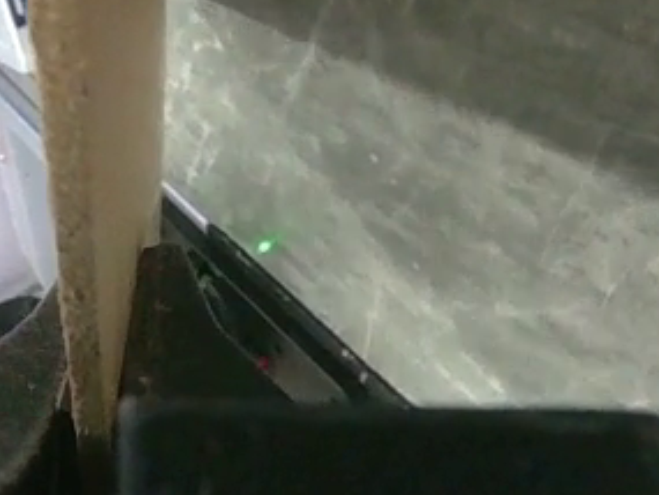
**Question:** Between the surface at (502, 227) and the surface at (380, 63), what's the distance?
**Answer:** approx. 68 mm

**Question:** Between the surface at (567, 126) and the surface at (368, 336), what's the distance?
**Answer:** approx. 176 mm

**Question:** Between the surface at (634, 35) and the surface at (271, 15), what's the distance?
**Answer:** approx. 157 mm

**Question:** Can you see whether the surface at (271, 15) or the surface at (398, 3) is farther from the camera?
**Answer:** the surface at (271, 15)

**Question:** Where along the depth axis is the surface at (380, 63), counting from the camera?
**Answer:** approx. 344 mm

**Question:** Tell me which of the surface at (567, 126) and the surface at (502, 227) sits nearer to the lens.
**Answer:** the surface at (567, 126)

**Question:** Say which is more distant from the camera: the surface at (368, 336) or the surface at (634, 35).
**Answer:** the surface at (368, 336)

